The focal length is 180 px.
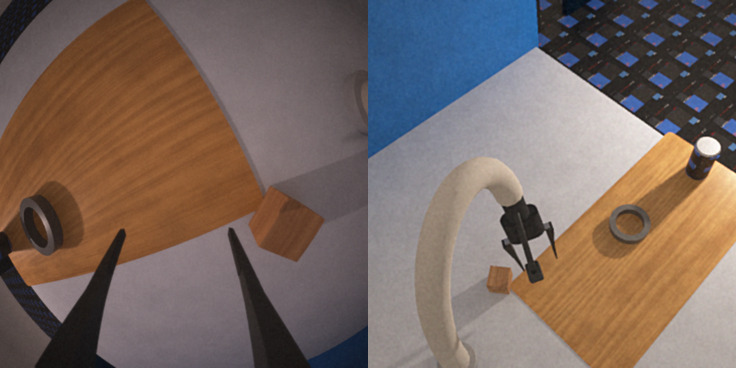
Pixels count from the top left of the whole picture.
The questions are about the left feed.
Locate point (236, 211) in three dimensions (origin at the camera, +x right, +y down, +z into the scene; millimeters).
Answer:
(58, 30, 187)

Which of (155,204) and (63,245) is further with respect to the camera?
(63,245)

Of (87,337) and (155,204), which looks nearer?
(87,337)

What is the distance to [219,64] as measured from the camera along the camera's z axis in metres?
0.160

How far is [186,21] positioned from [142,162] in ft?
0.609

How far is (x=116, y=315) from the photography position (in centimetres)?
26.8

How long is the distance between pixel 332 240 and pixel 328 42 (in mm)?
276

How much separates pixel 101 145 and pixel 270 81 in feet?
0.689

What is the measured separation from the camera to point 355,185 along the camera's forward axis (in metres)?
0.156

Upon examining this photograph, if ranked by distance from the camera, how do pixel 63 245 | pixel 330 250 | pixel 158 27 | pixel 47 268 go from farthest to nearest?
1. pixel 47 268
2. pixel 63 245
3. pixel 330 250
4. pixel 158 27

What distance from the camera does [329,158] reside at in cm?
15.8

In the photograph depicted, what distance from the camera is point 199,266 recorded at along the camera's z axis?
0.211 meters

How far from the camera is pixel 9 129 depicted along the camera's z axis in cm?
22.5

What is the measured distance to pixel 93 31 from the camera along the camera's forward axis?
0.167 metres

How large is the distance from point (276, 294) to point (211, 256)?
5.08 inches

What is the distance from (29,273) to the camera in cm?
30.6

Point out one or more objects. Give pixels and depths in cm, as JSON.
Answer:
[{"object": "can", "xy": [4, 246], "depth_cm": 26.9}, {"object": "cube", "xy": [284, 225], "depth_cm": 13.3}]

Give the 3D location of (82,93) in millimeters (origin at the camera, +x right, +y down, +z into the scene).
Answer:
(-137, -119, 188)
